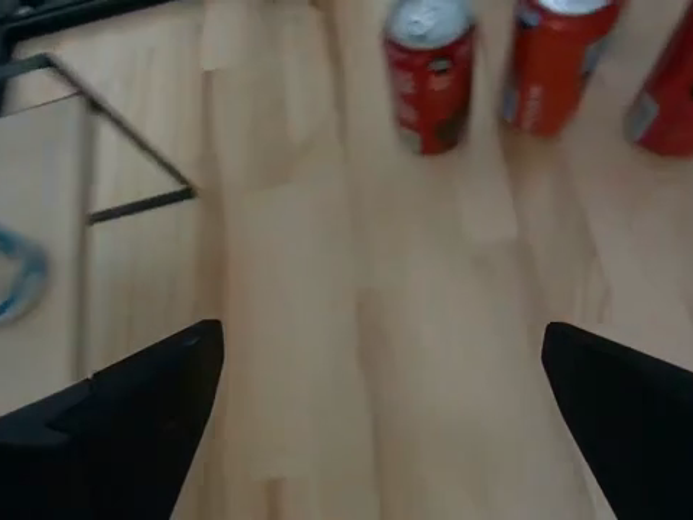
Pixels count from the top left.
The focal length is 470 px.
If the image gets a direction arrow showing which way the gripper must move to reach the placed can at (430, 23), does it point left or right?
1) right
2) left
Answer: 1
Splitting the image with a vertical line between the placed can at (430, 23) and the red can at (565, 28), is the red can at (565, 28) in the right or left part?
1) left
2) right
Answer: 2
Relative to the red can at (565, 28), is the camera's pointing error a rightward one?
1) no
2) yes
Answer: 1
